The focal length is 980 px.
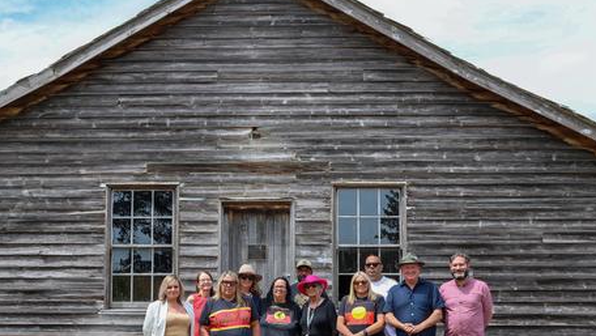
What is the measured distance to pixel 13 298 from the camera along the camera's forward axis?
13256 millimetres

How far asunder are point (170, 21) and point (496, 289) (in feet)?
18.9

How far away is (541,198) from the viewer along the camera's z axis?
13.3m

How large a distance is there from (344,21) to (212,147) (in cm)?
253

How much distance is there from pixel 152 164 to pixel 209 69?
60.0 inches

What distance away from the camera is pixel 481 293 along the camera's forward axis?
35.2 ft

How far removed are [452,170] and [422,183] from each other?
1.46 feet

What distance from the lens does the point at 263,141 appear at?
1330cm

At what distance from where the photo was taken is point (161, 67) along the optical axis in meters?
13.5

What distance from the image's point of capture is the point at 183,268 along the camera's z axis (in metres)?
13.1

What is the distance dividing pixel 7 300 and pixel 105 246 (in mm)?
1571

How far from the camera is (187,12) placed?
13607 millimetres

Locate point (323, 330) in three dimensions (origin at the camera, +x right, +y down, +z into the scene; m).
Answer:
(0.27, 1.71, 10.30)

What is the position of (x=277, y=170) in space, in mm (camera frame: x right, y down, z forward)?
(-274, 35, 13212)

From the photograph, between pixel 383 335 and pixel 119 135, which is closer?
pixel 383 335

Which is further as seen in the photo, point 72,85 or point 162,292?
point 72,85

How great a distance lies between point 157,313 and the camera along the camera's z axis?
1013 cm

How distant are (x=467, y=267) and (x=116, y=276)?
16.6 ft

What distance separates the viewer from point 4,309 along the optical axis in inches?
521

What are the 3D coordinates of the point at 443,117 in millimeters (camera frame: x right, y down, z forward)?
(1976, -691, 13376)
